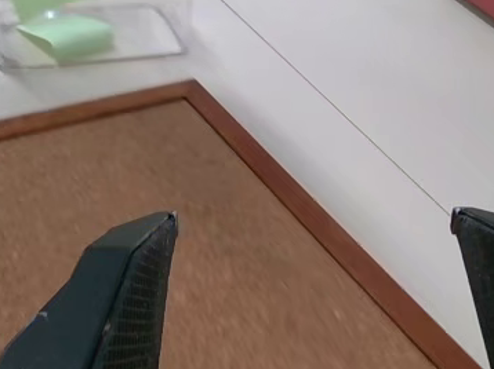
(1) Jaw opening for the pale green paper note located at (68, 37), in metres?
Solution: Maybe 0.031 m.
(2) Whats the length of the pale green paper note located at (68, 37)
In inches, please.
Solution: It's about 2.2 in long.
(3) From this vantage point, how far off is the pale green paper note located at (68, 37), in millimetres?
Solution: Depth: 379 mm.
